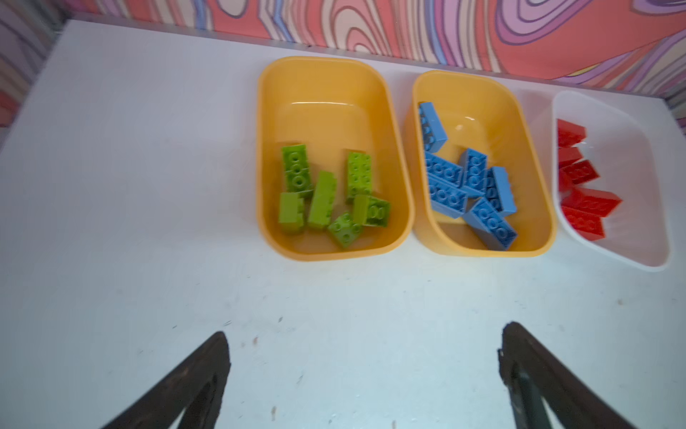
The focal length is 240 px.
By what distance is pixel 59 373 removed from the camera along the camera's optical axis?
22.1cm

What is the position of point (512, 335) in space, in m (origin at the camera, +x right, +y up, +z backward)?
(0.053, -0.037, -0.076)

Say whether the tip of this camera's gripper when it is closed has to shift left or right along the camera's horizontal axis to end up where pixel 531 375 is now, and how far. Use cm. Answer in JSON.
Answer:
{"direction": "right", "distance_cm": 5.3}

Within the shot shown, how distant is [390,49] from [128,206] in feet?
1.53

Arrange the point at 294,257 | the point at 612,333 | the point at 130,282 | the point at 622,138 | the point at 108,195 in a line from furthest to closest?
the point at 622,138
the point at 612,333
the point at 108,195
the point at 130,282
the point at 294,257

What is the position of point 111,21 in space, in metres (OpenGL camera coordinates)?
(-0.372, 0.280, -0.381)

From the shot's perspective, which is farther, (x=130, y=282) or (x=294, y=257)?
(x=130, y=282)

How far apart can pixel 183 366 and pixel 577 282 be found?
1.503 feet

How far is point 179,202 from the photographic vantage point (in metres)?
0.29

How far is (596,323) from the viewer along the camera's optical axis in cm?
31.9

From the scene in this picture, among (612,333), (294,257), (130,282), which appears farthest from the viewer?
(612,333)

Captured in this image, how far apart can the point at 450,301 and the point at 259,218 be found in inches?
9.58

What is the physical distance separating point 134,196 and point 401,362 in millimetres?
357

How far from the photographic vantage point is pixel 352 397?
24.9 cm

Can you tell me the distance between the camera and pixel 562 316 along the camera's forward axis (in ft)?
1.03

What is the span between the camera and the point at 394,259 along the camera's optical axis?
1.003 ft

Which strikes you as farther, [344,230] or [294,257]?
[344,230]

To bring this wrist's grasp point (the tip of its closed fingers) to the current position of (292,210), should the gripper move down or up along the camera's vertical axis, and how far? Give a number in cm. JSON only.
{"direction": "up", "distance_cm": 5.1}

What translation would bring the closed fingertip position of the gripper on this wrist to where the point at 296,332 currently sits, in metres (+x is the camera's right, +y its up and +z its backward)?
(-0.052, -0.073, -0.167)

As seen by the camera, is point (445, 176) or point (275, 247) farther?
point (445, 176)

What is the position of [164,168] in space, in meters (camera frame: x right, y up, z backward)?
(-0.226, 0.048, -0.299)

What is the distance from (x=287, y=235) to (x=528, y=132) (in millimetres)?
345

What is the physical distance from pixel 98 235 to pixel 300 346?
0.820 feet

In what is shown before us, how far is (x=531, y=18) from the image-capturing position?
407 millimetres

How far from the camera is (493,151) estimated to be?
1.231 feet

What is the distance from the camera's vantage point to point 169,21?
39.4cm

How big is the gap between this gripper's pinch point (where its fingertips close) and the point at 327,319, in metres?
0.19
